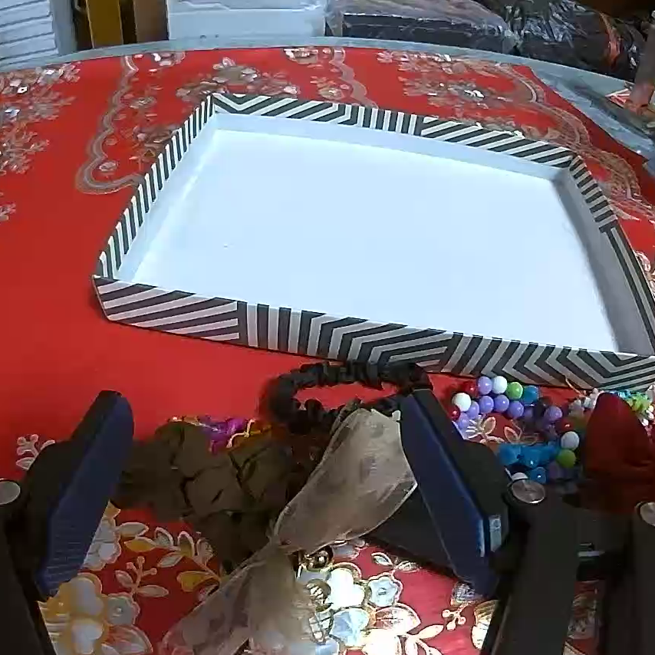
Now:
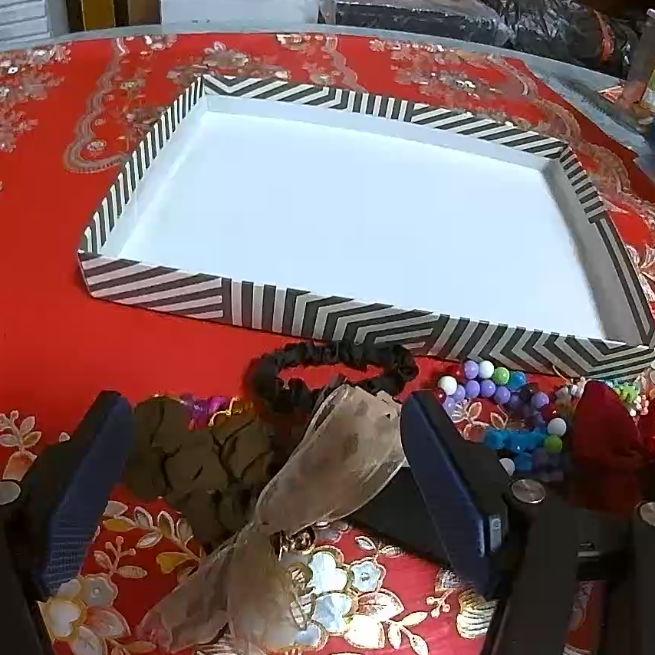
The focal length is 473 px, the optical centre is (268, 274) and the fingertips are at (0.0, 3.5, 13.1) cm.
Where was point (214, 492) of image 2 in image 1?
[234, 512]
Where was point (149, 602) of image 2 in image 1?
[171, 620]
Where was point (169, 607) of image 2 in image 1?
[191, 624]
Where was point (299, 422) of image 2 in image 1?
[316, 443]
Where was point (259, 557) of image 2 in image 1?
[278, 575]
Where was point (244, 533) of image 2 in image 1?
[263, 552]
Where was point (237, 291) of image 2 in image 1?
[252, 314]
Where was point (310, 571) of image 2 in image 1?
[328, 588]
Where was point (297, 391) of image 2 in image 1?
[313, 412]
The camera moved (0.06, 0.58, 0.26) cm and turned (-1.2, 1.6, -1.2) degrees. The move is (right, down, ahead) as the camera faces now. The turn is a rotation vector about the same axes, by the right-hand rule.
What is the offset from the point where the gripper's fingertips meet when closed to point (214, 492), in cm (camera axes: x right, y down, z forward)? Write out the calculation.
Match in image 1: (234, 512)
Lens distortion: too large to triangulate
Depth ≈ 15.9 cm
Right of the camera ≈ -2.0 cm
Down from the camera ≈ 8.0 cm
Offset = (right, down, depth) - fingertips = (-2.0, 8.0, 15.9) - (0.0, 3.5, 13.1) = (-2.0, 4.5, 2.8) cm
Between the fingers? no
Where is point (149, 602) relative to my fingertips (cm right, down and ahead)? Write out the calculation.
Match in image 1: (171, 620)
Lens distortion: too large to triangulate
Depth ≈ 14.7 cm
Right of the camera ≈ -4.6 cm
Down from the camera ≈ 12.7 cm
Offset = (right, down, depth) - fingertips = (-4.6, 12.7, 14.7) - (0.0, 3.5, 13.1) = (-4.6, 9.2, 1.6) cm
Between the fingers? no
